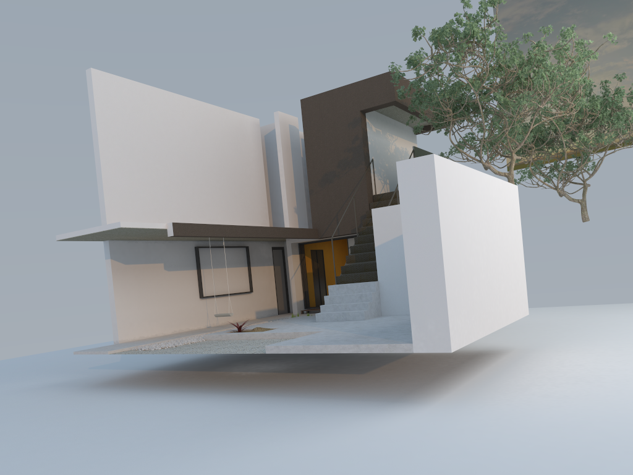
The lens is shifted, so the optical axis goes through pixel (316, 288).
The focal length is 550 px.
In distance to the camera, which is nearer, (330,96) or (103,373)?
(103,373)

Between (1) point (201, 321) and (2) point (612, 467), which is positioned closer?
(2) point (612, 467)

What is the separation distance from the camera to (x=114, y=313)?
37.9 ft

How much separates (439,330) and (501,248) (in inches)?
111

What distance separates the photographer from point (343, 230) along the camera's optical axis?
1424 cm

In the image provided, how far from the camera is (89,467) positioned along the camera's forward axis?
5458 millimetres

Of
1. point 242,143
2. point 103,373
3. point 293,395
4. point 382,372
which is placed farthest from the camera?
point 242,143

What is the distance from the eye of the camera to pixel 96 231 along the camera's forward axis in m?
9.98

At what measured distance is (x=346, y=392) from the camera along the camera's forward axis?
783 cm

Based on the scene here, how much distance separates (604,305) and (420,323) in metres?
12.5

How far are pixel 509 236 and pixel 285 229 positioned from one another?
19.4ft

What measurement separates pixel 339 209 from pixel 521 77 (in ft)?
17.1

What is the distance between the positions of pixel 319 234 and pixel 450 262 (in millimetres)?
8233

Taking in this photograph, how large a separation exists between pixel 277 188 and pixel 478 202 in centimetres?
972

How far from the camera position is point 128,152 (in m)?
12.1

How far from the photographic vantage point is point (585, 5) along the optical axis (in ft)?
69.3

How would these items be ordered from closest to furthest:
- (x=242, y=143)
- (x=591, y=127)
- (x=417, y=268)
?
(x=417, y=268), (x=242, y=143), (x=591, y=127)

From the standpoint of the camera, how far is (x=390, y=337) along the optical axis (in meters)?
7.59

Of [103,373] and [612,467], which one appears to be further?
[103,373]

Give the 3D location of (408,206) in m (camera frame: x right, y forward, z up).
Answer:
(1.12, 6.64, 1.01)

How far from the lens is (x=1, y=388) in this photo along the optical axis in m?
11.4

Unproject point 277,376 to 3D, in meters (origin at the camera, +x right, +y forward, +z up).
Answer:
(-0.70, 9.72, -1.55)

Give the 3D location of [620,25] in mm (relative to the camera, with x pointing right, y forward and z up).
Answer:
(11315, 20283, 9786)
